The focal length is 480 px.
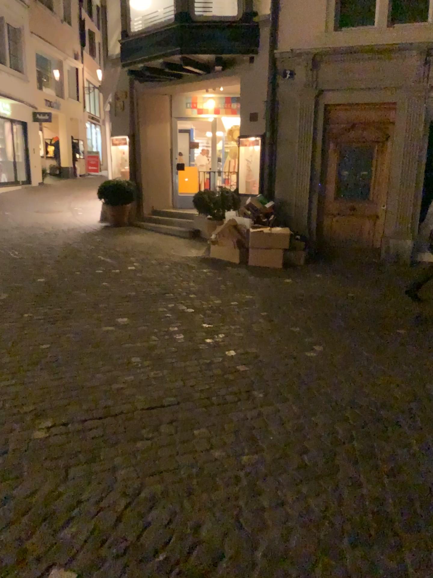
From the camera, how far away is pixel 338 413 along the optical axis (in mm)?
2830

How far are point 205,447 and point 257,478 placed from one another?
35 cm

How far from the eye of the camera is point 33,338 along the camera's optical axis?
3.87 metres

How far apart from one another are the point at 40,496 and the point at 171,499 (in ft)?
1.83

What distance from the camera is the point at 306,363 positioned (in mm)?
3572

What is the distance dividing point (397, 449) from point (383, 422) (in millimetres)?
271

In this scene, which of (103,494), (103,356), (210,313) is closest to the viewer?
(103,494)

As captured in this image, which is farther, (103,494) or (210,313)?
(210,313)

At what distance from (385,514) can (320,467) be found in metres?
0.37

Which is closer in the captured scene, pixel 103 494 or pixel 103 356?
pixel 103 494

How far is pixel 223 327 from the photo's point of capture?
4297mm

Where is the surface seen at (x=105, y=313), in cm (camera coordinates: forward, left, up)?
(453, 103, -29)

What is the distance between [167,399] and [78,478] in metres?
0.85

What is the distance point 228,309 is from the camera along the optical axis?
4844 millimetres

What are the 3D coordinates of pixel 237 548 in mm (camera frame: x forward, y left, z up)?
(1800, -79, -996)

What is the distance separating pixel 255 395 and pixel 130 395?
0.78m

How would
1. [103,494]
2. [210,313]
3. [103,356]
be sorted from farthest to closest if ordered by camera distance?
[210,313] > [103,356] > [103,494]

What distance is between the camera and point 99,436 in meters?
2.51

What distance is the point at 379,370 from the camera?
3500 millimetres

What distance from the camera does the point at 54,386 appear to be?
3062 mm

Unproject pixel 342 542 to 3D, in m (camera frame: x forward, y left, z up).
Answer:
(1.85, -0.49, -1.00)

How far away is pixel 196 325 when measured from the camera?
4324 mm
